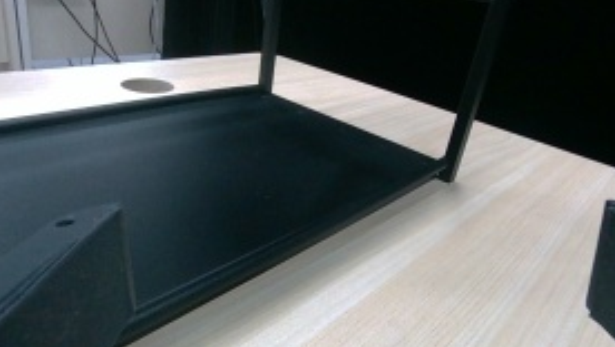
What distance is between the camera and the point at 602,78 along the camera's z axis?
0.908 metres

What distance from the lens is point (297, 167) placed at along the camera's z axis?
12.85 inches

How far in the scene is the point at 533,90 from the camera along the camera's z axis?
1.002 m

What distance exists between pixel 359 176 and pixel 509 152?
19.1 cm

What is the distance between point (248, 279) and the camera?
223 millimetres

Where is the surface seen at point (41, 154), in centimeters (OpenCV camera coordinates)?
(-15.9, -1.1, 29.2)

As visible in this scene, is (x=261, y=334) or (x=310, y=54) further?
(x=310, y=54)

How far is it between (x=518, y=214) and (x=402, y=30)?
0.884m

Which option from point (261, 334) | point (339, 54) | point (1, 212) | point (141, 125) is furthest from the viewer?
point (339, 54)

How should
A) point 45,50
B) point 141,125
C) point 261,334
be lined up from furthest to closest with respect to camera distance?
point 45,50 > point 141,125 > point 261,334

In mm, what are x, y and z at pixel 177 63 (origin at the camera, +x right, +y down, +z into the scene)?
(-153, -129, 575)

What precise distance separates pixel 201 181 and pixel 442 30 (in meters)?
0.904

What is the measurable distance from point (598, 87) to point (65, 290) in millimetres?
1048

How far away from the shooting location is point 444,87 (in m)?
1.075

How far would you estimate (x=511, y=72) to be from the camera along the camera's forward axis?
3.371 feet

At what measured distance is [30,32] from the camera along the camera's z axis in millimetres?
1514

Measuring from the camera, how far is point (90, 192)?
0.262 m

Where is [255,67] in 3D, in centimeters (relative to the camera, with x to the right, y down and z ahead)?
(-6.4, -13.1, 60.5)

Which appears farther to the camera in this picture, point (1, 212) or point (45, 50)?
point (45, 50)

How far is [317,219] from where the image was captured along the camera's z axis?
0.263 m

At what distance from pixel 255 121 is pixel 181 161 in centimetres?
10.1

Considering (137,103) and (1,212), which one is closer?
(1,212)

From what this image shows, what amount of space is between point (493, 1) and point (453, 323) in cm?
21.0
